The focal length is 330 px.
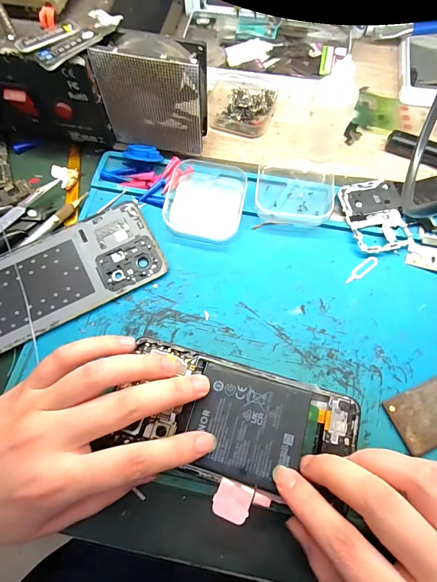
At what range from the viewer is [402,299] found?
0.829ft

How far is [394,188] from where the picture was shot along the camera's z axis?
279 mm

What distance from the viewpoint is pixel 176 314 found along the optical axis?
0.823 feet

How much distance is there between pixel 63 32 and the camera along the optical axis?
0.23 meters

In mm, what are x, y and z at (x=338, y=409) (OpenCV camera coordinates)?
(79, 78, 217)

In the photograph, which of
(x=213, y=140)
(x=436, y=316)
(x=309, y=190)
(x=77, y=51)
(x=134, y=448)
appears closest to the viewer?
(x=134, y=448)

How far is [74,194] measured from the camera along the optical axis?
0.954ft

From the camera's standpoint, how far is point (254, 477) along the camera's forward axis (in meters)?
0.20

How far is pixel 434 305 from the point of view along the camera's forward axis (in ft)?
0.82

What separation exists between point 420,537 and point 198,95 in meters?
0.29

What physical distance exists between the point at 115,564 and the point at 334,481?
0.32 m

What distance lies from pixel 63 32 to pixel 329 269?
25.7cm

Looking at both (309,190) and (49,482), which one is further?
(309,190)

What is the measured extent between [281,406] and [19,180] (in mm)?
291

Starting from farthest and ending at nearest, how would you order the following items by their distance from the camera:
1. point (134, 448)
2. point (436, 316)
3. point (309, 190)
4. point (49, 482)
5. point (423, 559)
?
point (309, 190) → point (436, 316) → point (134, 448) → point (49, 482) → point (423, 559)

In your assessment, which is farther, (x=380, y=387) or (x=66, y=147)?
(x=66, y=147)

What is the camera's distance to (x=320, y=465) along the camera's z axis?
0.19 meters

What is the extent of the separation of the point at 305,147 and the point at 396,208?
3.82 inches

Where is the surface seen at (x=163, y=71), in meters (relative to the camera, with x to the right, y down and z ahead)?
(-0.039, -0.155, 0.233)

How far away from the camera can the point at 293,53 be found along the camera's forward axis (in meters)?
0.35

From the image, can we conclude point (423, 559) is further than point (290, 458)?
No

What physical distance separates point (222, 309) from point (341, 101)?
0.602ft

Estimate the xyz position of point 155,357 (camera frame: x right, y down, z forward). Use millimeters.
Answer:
(-40, 43, 210)
